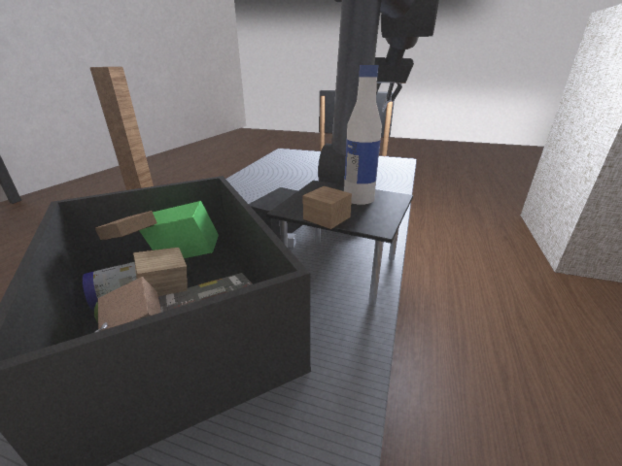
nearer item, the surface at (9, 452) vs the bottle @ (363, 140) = surface at (9, 452)
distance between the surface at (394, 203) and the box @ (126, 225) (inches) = 18
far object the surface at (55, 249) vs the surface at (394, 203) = surface at (394, 203)
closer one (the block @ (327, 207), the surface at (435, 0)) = block @ (327, 207)
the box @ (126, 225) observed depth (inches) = 19
